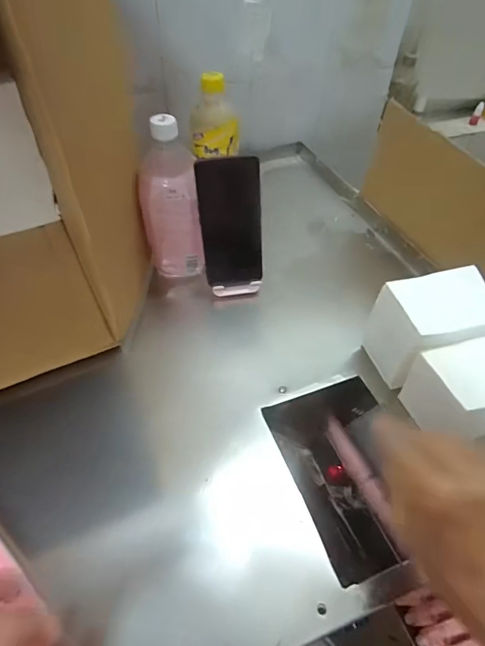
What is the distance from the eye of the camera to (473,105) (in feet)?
3.091

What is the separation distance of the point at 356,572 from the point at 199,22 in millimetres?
745

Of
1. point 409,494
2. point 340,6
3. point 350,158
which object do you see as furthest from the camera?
point 350,158

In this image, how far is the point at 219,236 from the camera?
1.580 feet

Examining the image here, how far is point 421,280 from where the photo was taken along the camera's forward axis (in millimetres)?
391

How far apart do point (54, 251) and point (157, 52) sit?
1.148 feet

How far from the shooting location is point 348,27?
653 millimetres

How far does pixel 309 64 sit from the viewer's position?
67.9 centimetres

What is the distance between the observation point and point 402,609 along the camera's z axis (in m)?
0.380

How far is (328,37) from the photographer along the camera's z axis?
2.148ft

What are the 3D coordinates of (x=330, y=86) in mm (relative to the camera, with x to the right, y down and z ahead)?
(164, -445, 718)

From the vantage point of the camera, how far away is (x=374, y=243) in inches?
23.68

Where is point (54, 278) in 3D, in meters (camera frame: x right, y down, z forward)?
(-0.315, -0.075, 0.633)

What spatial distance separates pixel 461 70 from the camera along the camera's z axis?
2.933ft

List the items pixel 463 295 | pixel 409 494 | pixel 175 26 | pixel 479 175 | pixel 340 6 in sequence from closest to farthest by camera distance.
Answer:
pixel 409 494 → pixel 463 295 → pixel 479 175 → pixel 175 26 → pixel 340 6

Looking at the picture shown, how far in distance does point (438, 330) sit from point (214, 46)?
563mm

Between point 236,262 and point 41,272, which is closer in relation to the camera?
point 236,262

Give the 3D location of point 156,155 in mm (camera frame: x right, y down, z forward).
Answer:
(-102, -197, 448)

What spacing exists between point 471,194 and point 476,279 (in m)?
0.127

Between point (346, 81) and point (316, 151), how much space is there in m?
0.130

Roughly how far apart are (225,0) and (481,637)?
0.773m

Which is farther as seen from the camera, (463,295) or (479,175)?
(479,175)
